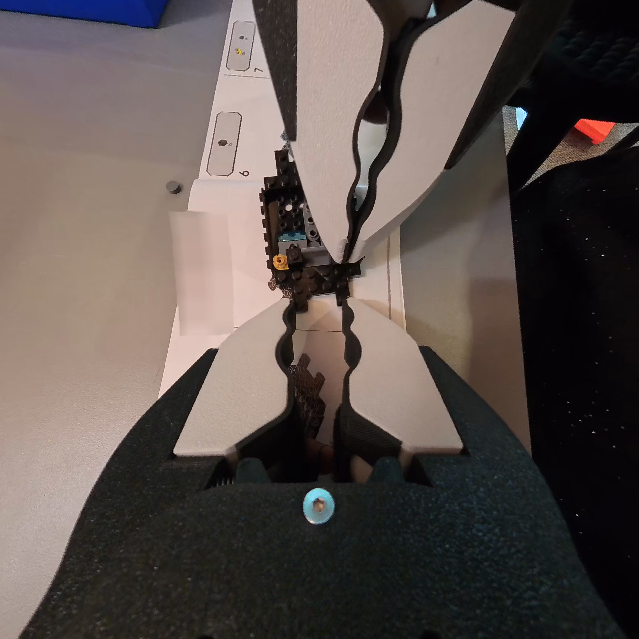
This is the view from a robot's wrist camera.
Input: Depth of pixel (249,556) from the viewer? (Unit: inches) Tell me briefly.
Output: Somewhere near 1.7 inches.
Input: Estimate how far from the lens pixel (531,383) is. (Unit: inches) Tell me briefly.
Output: That's 5.9 inches.
Input: How far do you reckon pixel (249,556) is from pixel (394,542)? (Unit: inches) Tell me briefly.
Output: Straight line: 1.0 inches.
Input: In this picture, how far from the camera is pixel (394,542)? (Unit: inches) Tell me briefly.
Output: I'd say 1.8 inches.
Input: Depth to pixel (125,371), please. (Unit: inches) Tell me briefly.
Output: Maybe 5.5 inches.
Input: what depth is pixel (196,398) at
(Unit: inches) Tell me briefly.
Output: The depth is 3.0 inches.
